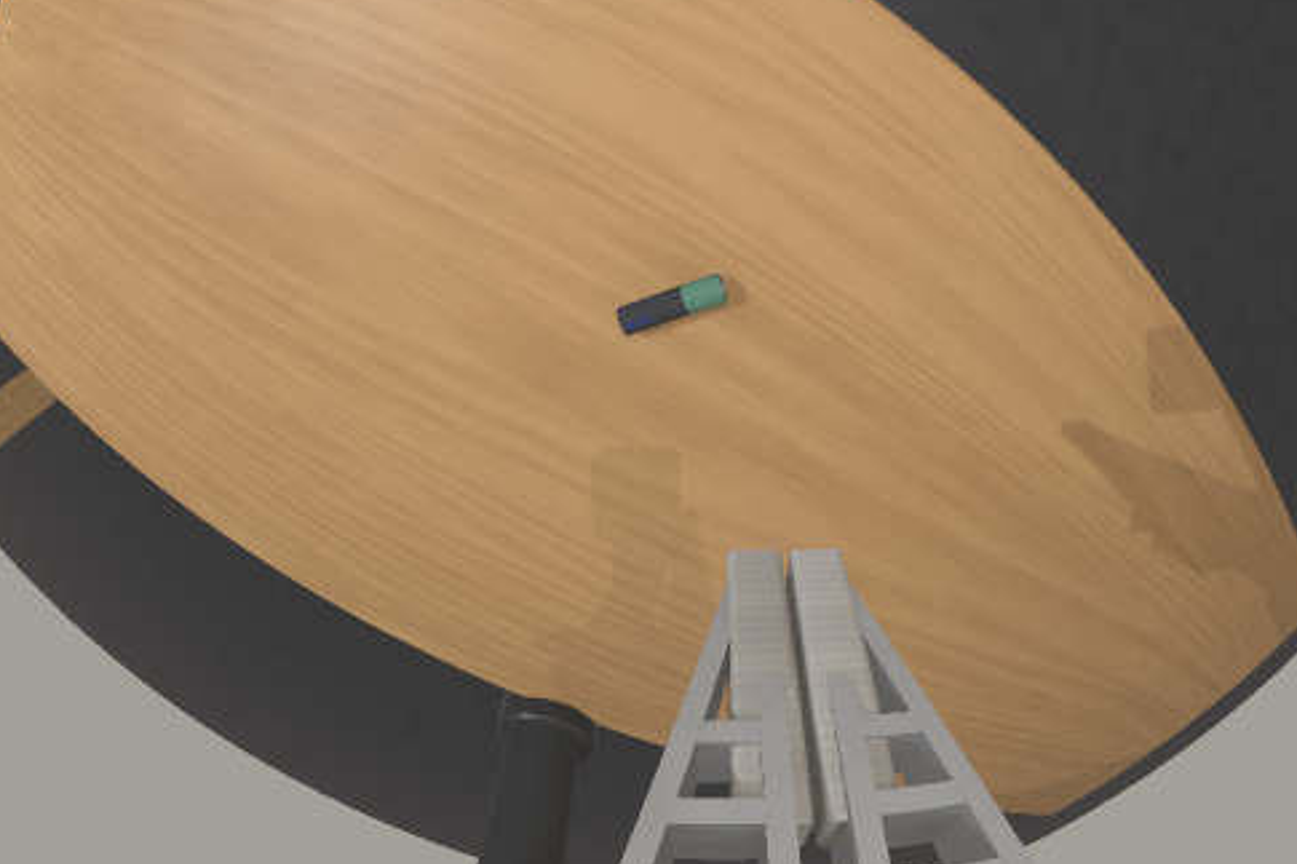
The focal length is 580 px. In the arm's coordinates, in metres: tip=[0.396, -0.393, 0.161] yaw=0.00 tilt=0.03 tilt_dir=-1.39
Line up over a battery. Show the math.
Battery: at (672, 303)
Going straight down, the gripper lands at: (736, 250)
Gap right in the image ≈ -0.029 m
Gap up in the image ≈ -0.021 m
Image right, in the arm's axes = (cos(yaw), sin(yaw)) = (cos(0.00), sin(0.00)) = (1.000, 0.000)
Image up, in the arm's axes = (-sin(yaw), cos(yaw)) = (0.000, 1.000)
Move = gap right × image right + gap up × image up = -0.029 × (1.000, 0.000) + (-0.021) × (0.000, 1.000) = (-0.029, -0.021) m
New position = tip + move = (0.396, -0.393) + (-0.029, -0.021) = (0.367, -0.414) m
Distance to move = √((-0.029)² + (-0.021)²) = 0.036 m
Lined up before the move (within 0.02 m)? 0.036 ≥ 0.02, so no
